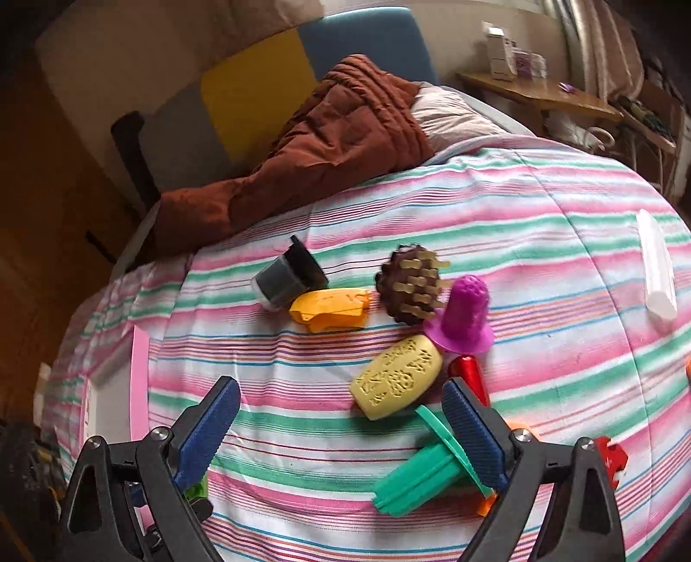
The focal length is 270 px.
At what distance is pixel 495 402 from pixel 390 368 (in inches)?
3.17

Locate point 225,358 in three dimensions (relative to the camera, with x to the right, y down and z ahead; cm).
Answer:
(-11.5, 5.6, 24.4)

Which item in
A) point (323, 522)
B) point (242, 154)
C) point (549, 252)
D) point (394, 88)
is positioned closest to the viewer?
point (323, 522)

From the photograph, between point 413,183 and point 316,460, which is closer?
point 316,460

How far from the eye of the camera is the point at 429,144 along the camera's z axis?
1.145 feet

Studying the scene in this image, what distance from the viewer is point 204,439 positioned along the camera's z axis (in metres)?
0.077

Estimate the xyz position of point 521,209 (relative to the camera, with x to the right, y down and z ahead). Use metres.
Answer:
(0.207, -0.105, 0.237)

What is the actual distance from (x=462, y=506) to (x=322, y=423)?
0.388ft

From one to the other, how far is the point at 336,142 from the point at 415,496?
0.410m

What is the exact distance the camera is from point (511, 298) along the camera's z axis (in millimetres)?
189

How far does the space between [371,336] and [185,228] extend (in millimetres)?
326

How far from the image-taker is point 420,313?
7.50 inches

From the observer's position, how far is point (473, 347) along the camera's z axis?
0.530 feet

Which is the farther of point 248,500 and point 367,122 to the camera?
point 367,122

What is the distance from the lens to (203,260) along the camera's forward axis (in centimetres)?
35.3

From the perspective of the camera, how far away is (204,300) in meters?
0.305

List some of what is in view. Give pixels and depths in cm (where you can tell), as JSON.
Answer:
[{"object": "purple cone", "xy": [464, 316], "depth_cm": 15.9}, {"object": "brown pegged brush", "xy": [410, 290], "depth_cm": 17.1}, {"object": "white bar", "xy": [657, 273]}, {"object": "grey-and-black cylinder", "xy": [287, 277], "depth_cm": 23.0}, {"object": "yellow embossed block", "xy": [397, 376], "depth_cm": 16.2}]

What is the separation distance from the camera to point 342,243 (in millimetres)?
286
